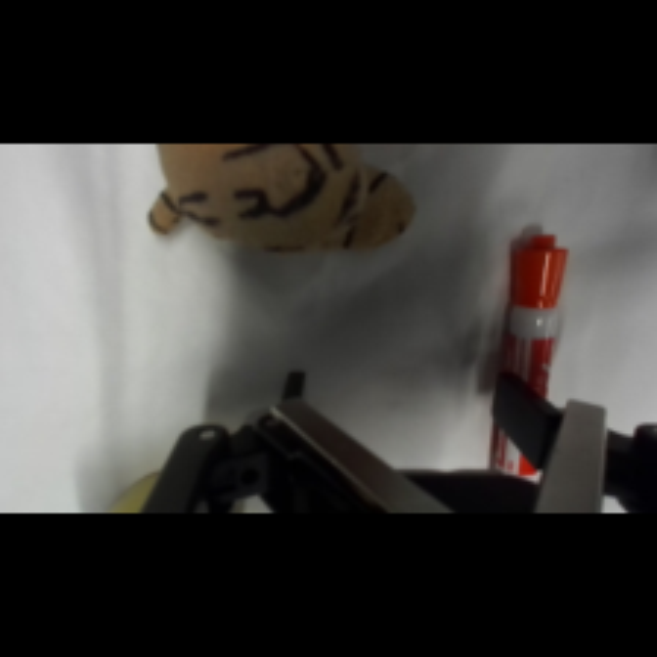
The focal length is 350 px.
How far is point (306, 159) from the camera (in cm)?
7.2
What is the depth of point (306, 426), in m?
0.099
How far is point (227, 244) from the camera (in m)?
0.147
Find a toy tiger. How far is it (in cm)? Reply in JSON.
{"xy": [268, 197], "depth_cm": 7.8}
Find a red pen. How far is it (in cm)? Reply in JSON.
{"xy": [538, 268], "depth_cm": 14.6}
